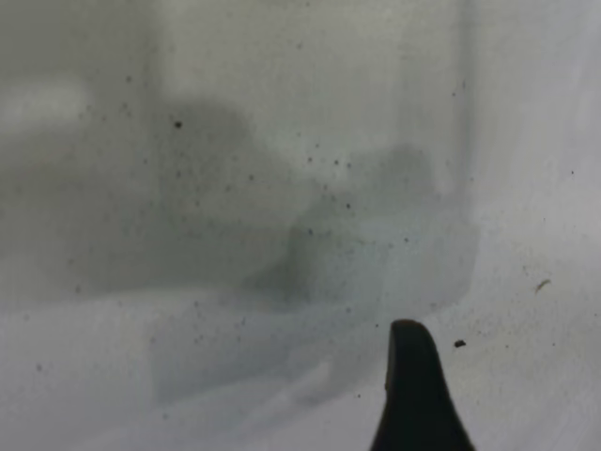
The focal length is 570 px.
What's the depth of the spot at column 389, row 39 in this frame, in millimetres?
122 millimetres
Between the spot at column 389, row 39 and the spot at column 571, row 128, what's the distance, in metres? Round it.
0.07 metres
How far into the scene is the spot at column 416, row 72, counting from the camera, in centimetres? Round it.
13 centimetres
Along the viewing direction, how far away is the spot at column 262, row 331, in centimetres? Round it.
14 centimetres
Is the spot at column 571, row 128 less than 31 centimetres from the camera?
yes
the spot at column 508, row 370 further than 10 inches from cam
no
